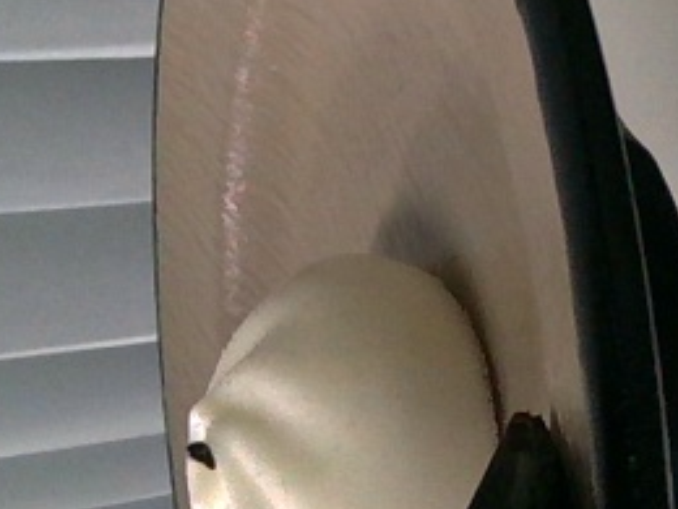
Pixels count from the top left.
Give me the direct distance from the spot at pixel (460, 434) to the bun located at (350, 473). Report lengths in cm. Roughly 1.5 cm.
Tell me how far into the scene the spot at pixel (249, 361) sits, measured from the camera. Report lengths in cm. 15.1 cm from the camera.
Do you think the bun located at (350, 473) or the plate located at (322, 45) is closer to the camera? Closer: the bun
distance from camera to the spot at pixel (293, 155), in cm? Approximately 21.5 cm.
The plate located at (322, 45) is how far from the spot at pixel (290, 74), in cm? They're about 1.8 cm apart.
how much behind the spot at pixel (541, 27) is the spot at pixel (483, 170)
Report lengths in cm. by 6.1 cm
